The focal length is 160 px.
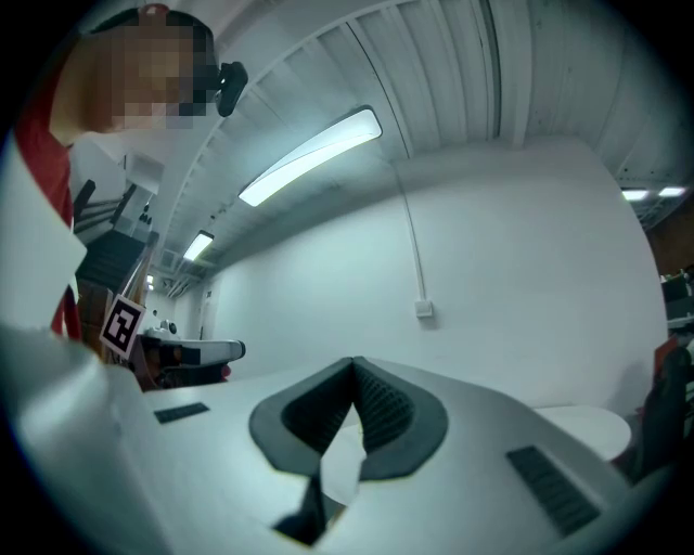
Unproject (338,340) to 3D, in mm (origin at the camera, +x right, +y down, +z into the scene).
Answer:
(-71, 441, 1065)

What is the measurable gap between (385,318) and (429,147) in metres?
1.473

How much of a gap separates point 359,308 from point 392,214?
2.385 ft

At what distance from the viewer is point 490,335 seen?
2.166ft

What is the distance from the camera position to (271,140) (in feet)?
3.443

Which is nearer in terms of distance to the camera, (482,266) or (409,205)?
(482,266)

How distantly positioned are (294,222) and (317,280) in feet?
2.790

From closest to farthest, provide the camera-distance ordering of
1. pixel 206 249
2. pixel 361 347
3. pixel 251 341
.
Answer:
pixel 361 347
pixel 251 341
pixel 206 249

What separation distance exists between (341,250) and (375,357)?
81.0cm

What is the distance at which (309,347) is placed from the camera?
1163 millimetres

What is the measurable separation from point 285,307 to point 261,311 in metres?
0.393

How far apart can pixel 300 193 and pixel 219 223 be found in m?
1.445

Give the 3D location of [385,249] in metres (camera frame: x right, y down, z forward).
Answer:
(0.247, -0.180, 1.097)

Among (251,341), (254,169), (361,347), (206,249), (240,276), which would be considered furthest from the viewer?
(206,249)

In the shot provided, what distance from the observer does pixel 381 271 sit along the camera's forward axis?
3.491 ft

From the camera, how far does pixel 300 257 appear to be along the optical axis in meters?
1.498

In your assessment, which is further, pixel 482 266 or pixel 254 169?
pixel 254 169

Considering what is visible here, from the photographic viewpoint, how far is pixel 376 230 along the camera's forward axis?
1.176 meters

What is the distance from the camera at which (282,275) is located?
1.561 meters

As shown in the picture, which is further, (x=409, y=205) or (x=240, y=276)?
(x=240, y=276)

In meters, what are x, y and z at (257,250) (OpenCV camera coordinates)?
(-1.223, -0.335, 2.000)

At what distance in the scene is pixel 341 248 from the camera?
50.74 inches

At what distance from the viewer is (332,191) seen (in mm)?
1589
